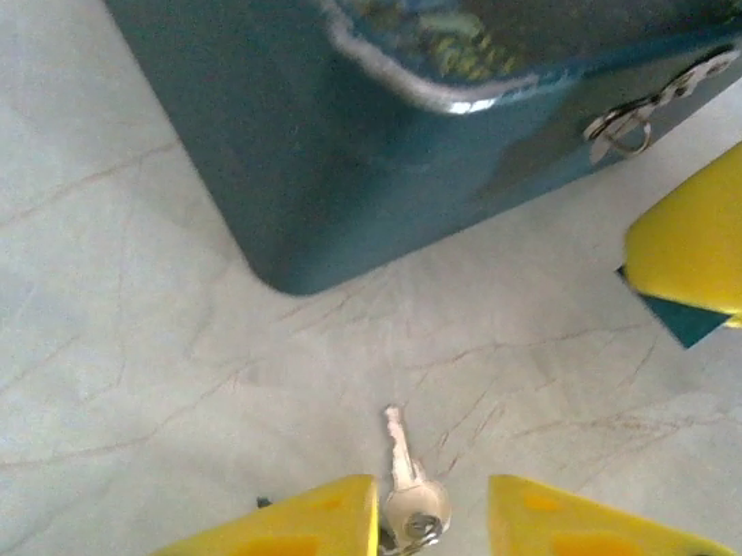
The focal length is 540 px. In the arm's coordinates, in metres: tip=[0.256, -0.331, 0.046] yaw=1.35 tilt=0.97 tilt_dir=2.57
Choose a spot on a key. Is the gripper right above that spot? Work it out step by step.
Key: pixel (407, 488)
Going straight down, the gripper lands at: (378, 512)
Gap right in the picture ≈ 0.007 m
Gap up in the picture ≈ 0.006 m
Picture right, in the arm's axes = (cos(yaw), sin(yaw)) = (cos(1.35), sin(1.35)) = (0.219, 0.976)
Picture up, in the arm's axes = (-sin(yaw), cos(yaw)) = (-0.976, 0.219)
Move = gap right · picture right + gap up · picture up = 0.007 · (0.219, 0.976) + 0.006 · (-0.976, 0.219) = (-0.004, 0.008) m
Goal = tip + move = (0.256, -0.331) + (-0.004, 0.008) = (0.252, -0.323) m
Length of the move = √((-0.004)² + 0.008²) = 0.009 m
Lined up (within 0.02 m)? 0.009 < 0.02, so yes
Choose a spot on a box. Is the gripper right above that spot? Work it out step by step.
Box: pixel (340, 162)
Going straight down, the gripper lands at: (378, 512)
Gap right in the picture ≈ -0.028 m
Gap up in the picture ≈ 0.043 m
Picture right, in the arm's axes = (cos(yaw), sin(yaw)) = (cos(1.35), sin(1.35)) = (0.219, 0.976)
Picture up, in the arm's axes = (-sin(yaw), cos(yaw)) = (-0.976, 0.219)
Move = gap right · picture right + gap up · picture up = -0.028 · (0.219, 0.976) + 0.043 · (-0.976, 0.219) = (-0.048, -0.018) m
Goal = tip + move = (0.256, -0.331) + (-0.048, -0.018) = (0.208, -0.349) m
Length of the move = √((-0.048)² + (-0.018)²) = 0.051 m
Lined up (within 0.02 m)? 0.051 ≥ 0.02, so no
